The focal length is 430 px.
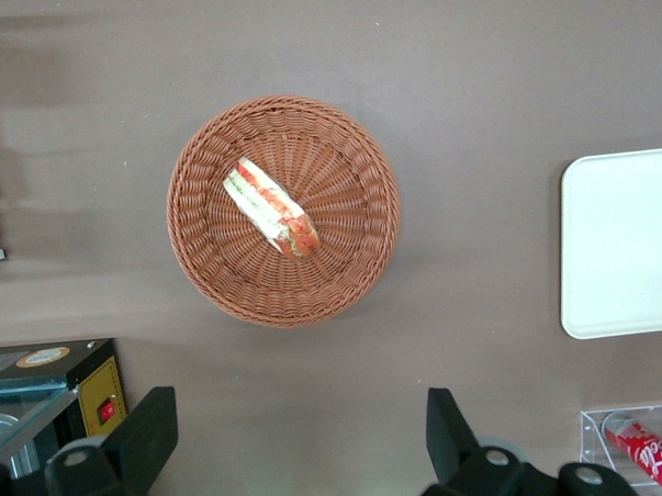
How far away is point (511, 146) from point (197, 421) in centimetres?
61.5

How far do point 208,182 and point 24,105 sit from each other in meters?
0.262

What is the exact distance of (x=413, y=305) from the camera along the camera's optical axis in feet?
2.035

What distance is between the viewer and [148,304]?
2.032ft

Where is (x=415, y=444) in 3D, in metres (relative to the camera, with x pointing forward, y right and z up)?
(0.661, 0.134, -0.312)

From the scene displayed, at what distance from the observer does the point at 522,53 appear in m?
0.559

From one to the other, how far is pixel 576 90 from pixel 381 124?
26.5 centimetres

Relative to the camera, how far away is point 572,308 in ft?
2.035

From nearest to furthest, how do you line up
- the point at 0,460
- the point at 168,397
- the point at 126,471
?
the point at 126,471, the point at 168,397, the point at 0,460

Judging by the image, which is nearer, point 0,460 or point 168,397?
point 168,397

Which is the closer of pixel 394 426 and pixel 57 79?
pixel 57 79

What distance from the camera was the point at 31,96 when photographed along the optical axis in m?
0.569

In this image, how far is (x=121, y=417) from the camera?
0.615 meters

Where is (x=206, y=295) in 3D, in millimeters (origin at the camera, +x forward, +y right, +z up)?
(555, -161, -62)

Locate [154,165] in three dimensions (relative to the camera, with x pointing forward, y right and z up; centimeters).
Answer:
(58.4, -24.0, 11.3)

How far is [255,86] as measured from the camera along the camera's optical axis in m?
0.566

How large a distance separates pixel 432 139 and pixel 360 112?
103 millimetres

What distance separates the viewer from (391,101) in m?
0.570

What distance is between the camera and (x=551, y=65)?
0.562 meters

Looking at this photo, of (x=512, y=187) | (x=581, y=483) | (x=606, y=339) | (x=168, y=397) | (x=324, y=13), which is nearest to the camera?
(x=581, y=483)

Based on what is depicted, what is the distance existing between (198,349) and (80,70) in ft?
1.345

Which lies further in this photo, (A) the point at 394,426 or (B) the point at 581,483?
(A) the point at 394,426

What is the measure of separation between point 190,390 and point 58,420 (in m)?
0.180
